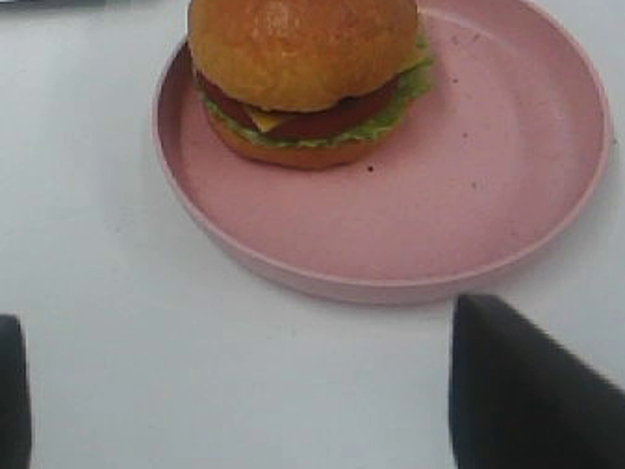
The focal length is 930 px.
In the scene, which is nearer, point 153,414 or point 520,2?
point 153,414

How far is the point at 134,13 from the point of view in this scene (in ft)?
1.690

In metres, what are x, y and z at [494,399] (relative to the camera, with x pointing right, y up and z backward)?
(0.019, -0.018, -0.106)

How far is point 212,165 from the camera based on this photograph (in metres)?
0.450

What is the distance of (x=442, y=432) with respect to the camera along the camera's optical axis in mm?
381

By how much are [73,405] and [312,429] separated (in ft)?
0.321

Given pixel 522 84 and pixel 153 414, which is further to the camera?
pixel 522 84

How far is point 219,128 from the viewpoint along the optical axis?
0.439 metres

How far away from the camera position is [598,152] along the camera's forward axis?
0.428 metres

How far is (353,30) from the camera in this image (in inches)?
15.11

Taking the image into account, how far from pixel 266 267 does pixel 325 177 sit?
0.229ft

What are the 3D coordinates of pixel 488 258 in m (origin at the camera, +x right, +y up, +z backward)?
(0.076, -0.010, -0.419)

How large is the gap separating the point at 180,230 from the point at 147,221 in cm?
1.7

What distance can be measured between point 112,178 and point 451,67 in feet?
0.606

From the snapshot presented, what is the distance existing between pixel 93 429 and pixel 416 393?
0.131 meters

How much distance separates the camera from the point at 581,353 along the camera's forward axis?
0.400 m

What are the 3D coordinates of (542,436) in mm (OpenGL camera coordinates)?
(22, -19, -95)

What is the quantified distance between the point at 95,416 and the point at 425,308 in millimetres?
146

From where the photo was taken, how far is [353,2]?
0.382 metres

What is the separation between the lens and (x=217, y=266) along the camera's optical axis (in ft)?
1.384
